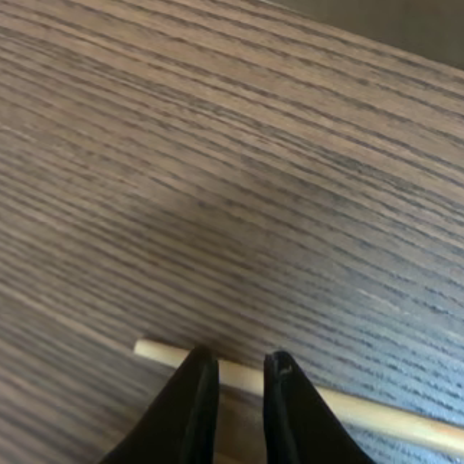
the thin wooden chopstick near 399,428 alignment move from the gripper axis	1.6 inches to the right / 1.3 inches down
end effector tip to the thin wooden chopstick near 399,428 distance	2.2 inches
